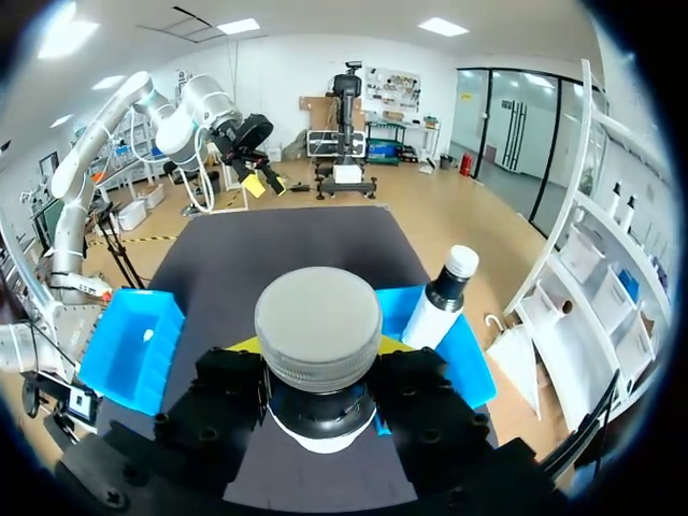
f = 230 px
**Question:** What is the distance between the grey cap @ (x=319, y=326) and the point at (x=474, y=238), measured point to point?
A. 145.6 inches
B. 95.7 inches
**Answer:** B

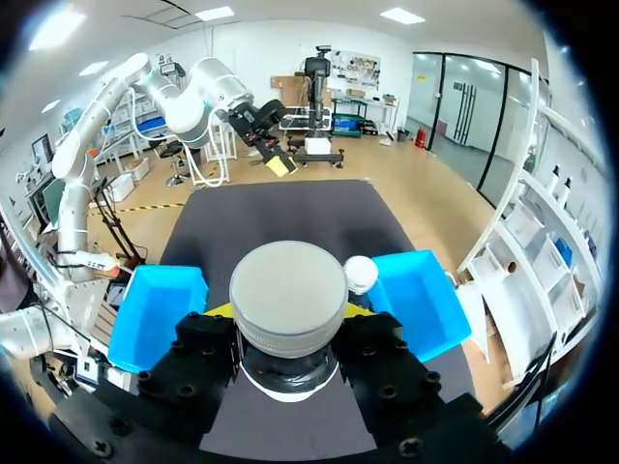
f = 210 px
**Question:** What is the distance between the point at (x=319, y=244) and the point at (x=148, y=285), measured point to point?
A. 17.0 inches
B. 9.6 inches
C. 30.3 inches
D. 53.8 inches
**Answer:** A

